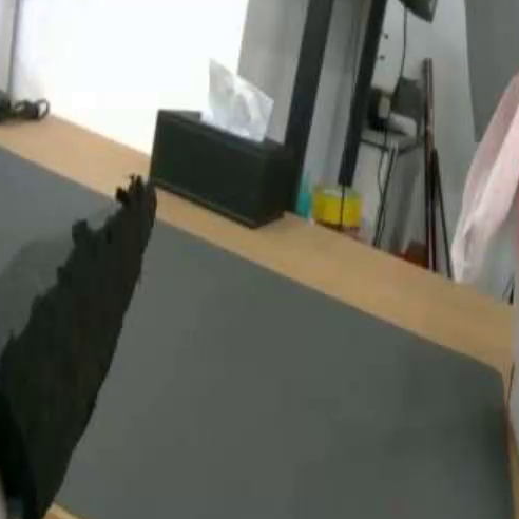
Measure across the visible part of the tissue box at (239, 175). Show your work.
True size ≈ 26.1 cm
Edge pixels: (154, 144), (293, 196)
Size in pixels = sqrt((293 - 154)^2 + (196 - 144)^2) = 148 px
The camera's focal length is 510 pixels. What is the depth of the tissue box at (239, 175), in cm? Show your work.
Distance from the camera = focal length * true size / size in pixels = 510 * 26.1 / 148 = 89.9 cm
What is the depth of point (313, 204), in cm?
135.9
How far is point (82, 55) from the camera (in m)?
1.05
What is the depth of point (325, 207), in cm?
134.8
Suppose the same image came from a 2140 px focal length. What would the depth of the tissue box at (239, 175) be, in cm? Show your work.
Distance from the camera = focal length * true size / size in pixels = 2140 * 26.1 / 148 = 377.4 cm
